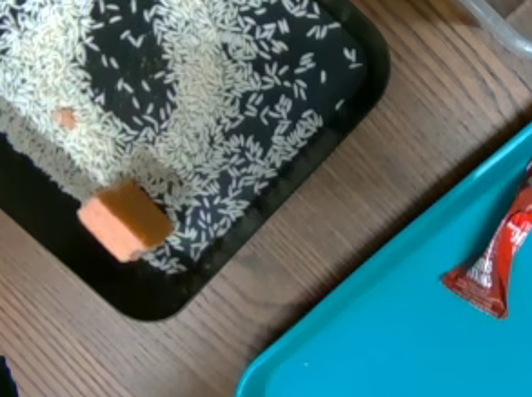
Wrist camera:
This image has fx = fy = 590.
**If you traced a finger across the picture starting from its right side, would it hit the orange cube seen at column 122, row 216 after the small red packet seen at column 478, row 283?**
yes

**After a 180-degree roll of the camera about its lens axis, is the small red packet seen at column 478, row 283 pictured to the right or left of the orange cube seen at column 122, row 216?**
left

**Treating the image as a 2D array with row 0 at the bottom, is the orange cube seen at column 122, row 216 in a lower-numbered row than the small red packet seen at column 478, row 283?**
no

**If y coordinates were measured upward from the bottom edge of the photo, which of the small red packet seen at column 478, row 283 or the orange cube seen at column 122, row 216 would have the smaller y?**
the small red packet

